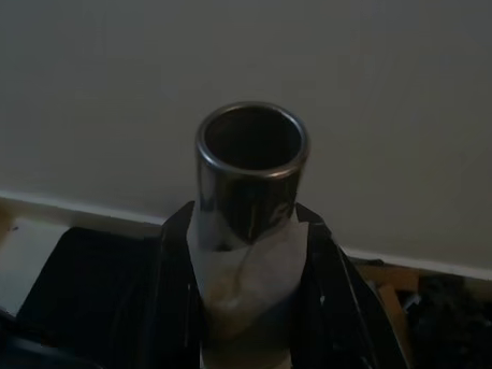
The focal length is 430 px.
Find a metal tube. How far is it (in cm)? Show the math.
Position in the image: (251, 143)
Opposite edges: (251, 102), (253, 241)
Size in the image = sqrt((253 - 251)^2 + (241 - 102)^2) = 139 px
Real size ≈ 2.3 cm
Distance = focal length * real size / size in the image = 430 * 2.3 / 139 = 7.1 cm
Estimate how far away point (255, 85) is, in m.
0.363
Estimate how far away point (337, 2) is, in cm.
29.2
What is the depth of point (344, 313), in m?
0.065
